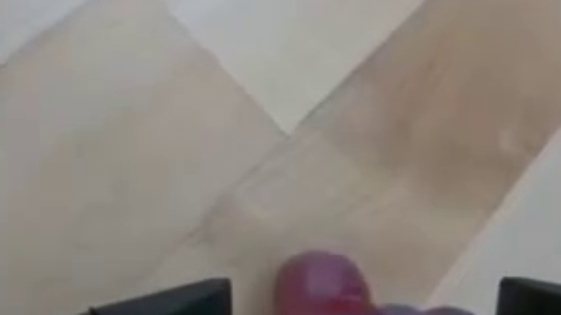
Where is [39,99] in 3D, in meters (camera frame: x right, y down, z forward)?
(-0.045, -0.011, 0.123)

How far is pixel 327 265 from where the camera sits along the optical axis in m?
0.121

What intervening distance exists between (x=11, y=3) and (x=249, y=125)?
51 mm

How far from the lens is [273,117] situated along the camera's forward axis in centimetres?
14.0

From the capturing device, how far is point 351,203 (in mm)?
142

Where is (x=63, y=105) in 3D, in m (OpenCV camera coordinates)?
(-0.041, -0.010, 0.124)

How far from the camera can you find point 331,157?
0.143 meters

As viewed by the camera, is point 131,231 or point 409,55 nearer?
point 131,231

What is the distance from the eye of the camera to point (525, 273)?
154 mm

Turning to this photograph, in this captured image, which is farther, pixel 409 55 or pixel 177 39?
pixel 409 55

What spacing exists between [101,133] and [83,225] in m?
0.018

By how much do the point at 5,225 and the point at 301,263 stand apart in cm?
5.4

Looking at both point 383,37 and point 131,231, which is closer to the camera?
point 131,231

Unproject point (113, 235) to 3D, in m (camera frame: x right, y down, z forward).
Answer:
(-0.031, 0.015, 0.121)

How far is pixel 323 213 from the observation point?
13.8 centimetres

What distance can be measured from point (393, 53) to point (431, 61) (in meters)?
0.011

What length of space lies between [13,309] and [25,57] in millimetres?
47

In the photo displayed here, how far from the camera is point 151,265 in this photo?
122mm

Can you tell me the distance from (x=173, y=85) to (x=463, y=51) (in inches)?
2.98

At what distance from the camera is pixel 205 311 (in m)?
0.092

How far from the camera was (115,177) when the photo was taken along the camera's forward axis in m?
0.124
